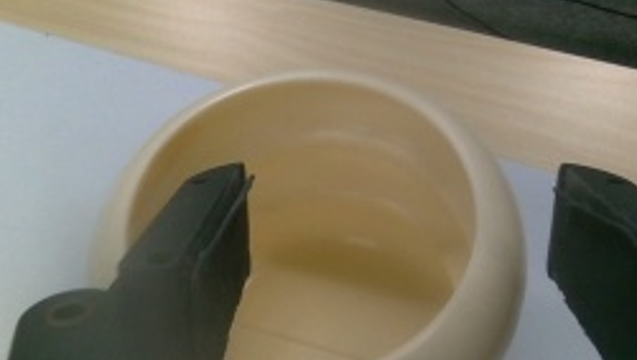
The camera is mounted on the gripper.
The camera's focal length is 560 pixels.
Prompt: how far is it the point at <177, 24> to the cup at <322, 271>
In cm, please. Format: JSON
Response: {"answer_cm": 20.6}

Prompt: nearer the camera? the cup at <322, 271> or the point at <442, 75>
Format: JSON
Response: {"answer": "cup at <322, 271>"}

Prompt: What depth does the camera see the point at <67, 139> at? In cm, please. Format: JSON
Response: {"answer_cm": 27.3}

